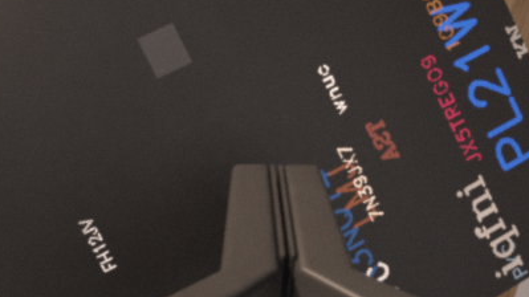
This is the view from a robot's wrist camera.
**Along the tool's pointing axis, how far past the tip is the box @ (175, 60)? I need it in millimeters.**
51 mm

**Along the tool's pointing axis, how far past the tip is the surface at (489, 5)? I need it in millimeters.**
76 mm

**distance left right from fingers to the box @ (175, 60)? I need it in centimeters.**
2.7 cm to the left

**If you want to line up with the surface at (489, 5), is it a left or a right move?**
Right

